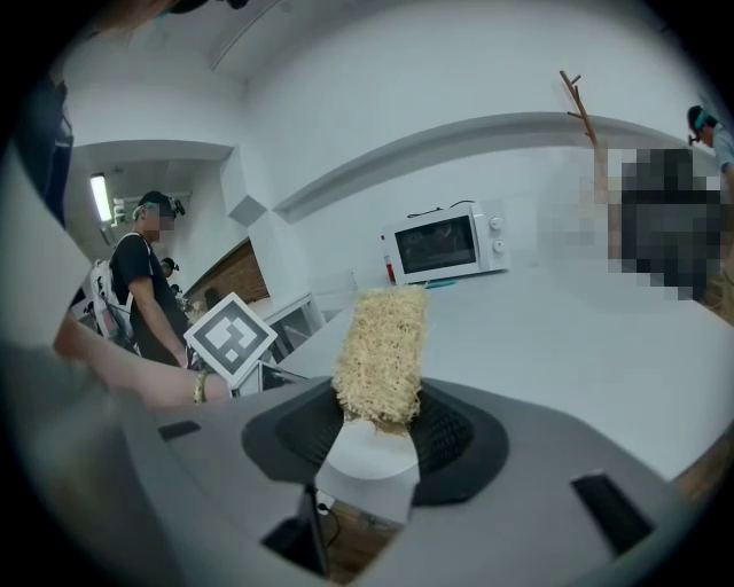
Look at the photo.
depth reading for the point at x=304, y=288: 139.7cm
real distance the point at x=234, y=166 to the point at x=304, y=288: 123.9cm
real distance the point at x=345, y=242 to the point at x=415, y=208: 55.2cm
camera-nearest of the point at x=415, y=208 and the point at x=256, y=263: the point at x=415, y=208
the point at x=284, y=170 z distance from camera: 107.7cm
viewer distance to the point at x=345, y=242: 125.2cm
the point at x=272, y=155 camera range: 107.2cm
